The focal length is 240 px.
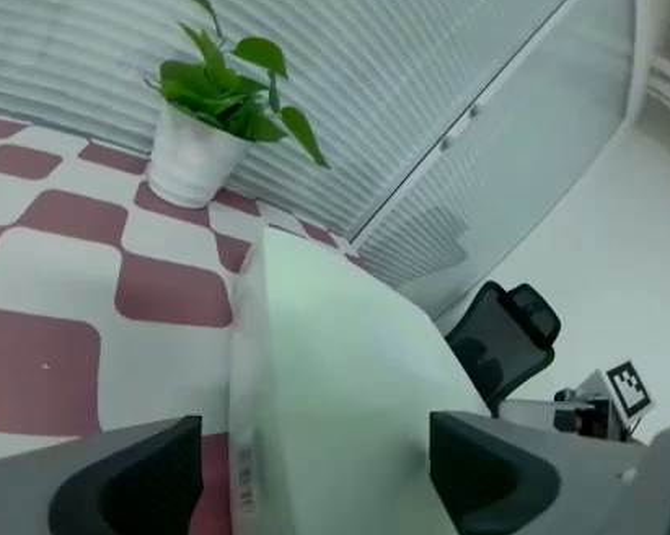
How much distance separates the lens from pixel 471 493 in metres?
0.06

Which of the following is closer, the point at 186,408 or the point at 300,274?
the point at 186,408

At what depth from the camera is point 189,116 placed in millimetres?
187

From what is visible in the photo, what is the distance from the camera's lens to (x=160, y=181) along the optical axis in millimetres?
225

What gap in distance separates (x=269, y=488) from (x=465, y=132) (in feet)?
2.43

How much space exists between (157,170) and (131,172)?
0.06 metres

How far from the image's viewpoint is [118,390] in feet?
0.28

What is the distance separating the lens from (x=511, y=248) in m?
1.27

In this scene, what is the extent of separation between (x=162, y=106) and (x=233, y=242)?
15.8cm

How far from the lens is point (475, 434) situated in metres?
0.07

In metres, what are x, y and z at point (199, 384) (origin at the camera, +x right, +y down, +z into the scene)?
(-0.079, 0.066, 0.120)

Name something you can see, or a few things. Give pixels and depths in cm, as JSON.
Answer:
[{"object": "panel", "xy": [336, 455], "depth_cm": 7.7}]

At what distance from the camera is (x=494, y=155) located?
67.2cm

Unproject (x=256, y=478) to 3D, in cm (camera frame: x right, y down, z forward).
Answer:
(-2.8, 7.7, 6.8)

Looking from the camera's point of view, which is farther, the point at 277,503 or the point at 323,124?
the point at 323,124

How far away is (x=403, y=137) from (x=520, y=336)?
43.58 inches

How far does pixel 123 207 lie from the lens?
0.607 feet

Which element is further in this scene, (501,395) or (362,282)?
(501,395)
